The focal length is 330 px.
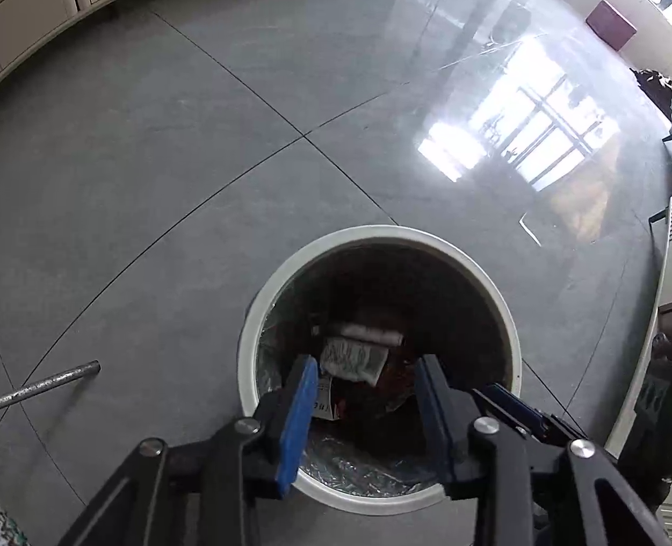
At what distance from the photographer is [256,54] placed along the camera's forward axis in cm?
68.9

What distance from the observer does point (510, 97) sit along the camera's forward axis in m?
0.82

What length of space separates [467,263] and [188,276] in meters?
0.42

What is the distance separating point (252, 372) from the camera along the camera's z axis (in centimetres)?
22.9

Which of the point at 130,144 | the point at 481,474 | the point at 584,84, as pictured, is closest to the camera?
the point at 481,474

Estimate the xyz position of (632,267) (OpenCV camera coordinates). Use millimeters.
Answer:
(897, -20, 703)

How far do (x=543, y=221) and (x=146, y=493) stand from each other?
2.738 ft

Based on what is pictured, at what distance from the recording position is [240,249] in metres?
0.53

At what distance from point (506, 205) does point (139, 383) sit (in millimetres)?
799

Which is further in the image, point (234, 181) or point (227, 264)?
point (234, 181)

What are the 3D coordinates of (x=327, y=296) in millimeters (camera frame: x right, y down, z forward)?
(-9, 24, 347)

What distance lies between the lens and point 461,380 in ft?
1.05

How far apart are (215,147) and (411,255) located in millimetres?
477

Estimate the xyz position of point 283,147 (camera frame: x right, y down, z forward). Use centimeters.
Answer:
(-10.5, -24.4, 60.8)

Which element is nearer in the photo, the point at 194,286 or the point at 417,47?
the point at 194,286

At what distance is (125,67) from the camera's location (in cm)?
62.6

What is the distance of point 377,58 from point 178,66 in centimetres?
52.7

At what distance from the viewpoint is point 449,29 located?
0.90 metres

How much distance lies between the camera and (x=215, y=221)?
53.8 centimetres

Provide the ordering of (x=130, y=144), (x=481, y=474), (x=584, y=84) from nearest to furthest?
(x=481, y=474)
(x=130, y=144)
(x=584, y=84)

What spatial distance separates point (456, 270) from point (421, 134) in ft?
1.64

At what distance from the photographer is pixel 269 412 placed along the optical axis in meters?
0.09

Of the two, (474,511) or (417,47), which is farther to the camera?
(417,47)
